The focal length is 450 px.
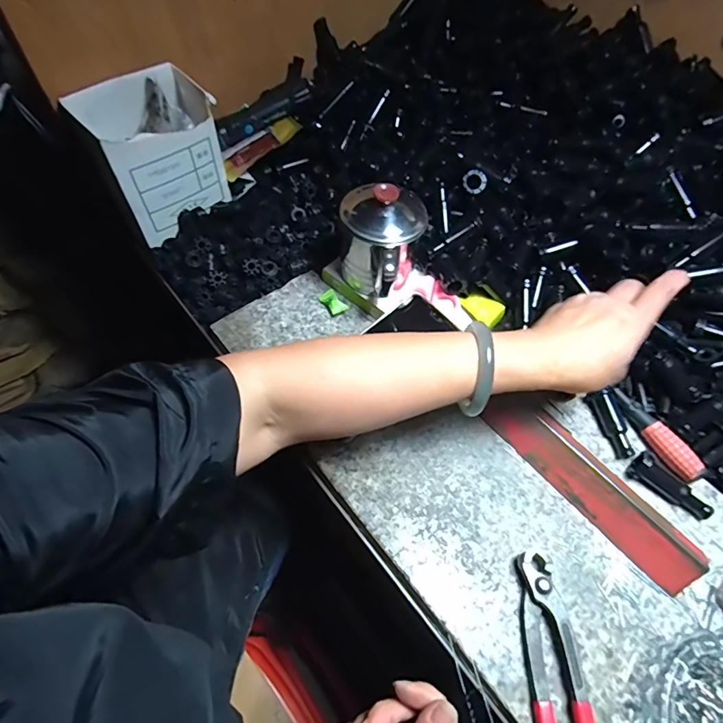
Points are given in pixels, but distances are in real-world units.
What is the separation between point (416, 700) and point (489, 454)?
0.196 m

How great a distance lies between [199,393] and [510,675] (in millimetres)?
288

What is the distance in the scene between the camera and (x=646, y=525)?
35.6cm

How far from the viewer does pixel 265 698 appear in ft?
1.797

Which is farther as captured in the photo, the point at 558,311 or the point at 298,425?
the point at 558,311

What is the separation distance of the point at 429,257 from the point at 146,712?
1.380 ft

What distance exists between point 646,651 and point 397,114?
2.002 ft

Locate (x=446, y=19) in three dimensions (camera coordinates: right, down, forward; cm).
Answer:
(11.7, -46.8, 62.0)

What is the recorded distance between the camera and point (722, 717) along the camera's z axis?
0.984 ft

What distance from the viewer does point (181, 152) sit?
1.547 ft

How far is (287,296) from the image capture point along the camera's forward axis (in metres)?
0.499

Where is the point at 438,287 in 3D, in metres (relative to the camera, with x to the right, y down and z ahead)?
(0.081, -0.078, 0.477)

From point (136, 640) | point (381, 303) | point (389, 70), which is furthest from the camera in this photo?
point (389, 70)

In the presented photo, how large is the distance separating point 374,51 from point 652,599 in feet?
2.310

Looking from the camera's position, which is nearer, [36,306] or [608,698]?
[608,698]

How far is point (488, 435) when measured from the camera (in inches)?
16.45

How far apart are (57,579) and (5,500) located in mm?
47

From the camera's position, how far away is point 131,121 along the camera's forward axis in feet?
1.628

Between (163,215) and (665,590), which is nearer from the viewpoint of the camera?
(665,590)

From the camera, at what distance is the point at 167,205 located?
1.651 ft

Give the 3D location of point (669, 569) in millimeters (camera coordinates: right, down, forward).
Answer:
(237, 160, 349)

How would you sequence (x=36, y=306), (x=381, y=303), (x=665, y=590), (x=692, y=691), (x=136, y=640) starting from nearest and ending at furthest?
(x=136, y=640), (x=692, y=691), (x=665, y=590), (x=381, y=303), (x=36, y=306)

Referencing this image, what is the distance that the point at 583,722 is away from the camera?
300 millimetres
